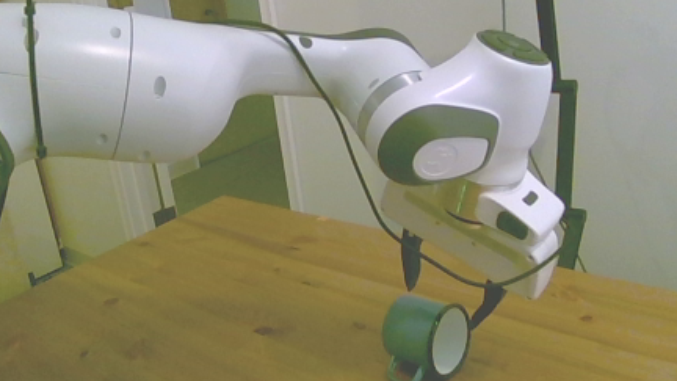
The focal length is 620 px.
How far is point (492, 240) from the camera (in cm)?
62.8
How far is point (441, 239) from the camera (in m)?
0.672
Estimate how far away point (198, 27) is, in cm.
45.2
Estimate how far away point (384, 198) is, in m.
0.709
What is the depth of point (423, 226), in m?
0.683
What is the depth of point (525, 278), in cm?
61.3
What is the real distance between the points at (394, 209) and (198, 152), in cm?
31.7
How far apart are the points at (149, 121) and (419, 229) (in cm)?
38.0
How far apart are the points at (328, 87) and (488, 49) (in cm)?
15.7
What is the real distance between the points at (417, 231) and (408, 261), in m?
0.057
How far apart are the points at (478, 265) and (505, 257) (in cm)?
3.7
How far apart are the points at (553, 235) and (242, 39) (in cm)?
35.9
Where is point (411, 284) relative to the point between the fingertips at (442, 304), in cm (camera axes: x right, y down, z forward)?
-3.6, -2.2, 0.9
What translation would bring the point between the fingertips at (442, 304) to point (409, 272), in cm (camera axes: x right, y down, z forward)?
-3.9, -3.9, 0.3
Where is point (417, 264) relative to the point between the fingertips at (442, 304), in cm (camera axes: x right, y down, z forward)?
-3.1, -5.0, -0.8
